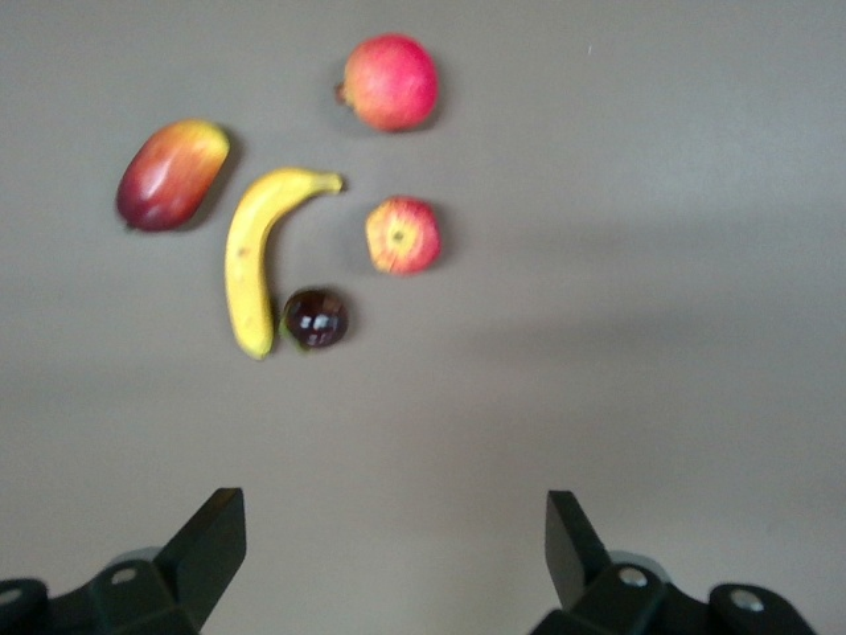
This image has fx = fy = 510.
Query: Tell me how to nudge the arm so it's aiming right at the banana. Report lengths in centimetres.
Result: 14.9 centimetres left / 9.9 centimetres up
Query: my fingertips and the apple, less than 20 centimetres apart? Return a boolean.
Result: false
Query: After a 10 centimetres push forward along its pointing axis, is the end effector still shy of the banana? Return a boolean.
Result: true
